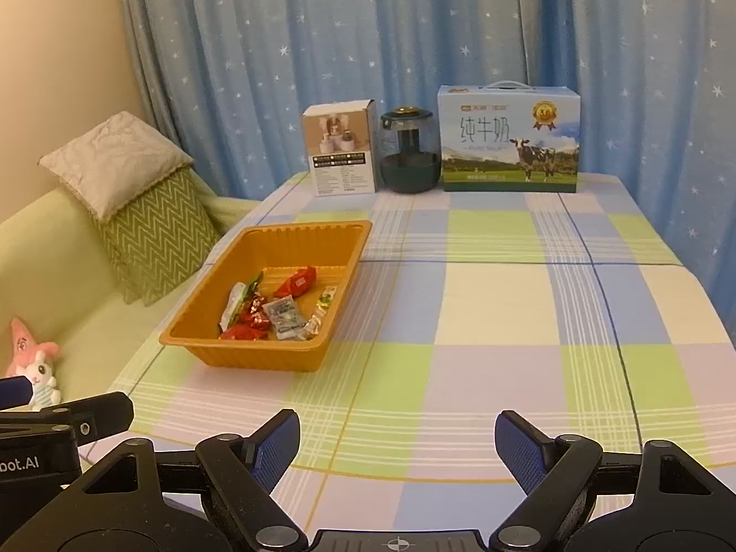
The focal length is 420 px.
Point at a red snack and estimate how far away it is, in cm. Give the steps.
Location: (302, 281)
Edges: (281, 297), (315, 270)
Size in the image = √((315 - 281)² + (297 - 270)²) = 43 px
True size ≈ 6.0 cm
Depth = focal length · true size / size in the image = 420 · 6.0 / 43 = 58.6 cm
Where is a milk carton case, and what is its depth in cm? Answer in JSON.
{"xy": [504, 136], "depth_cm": 71.9}
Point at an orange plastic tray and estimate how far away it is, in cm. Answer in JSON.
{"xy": [277, 251], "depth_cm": 62.8}
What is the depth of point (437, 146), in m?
0.783
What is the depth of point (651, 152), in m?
0.784
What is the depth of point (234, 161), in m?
1.406
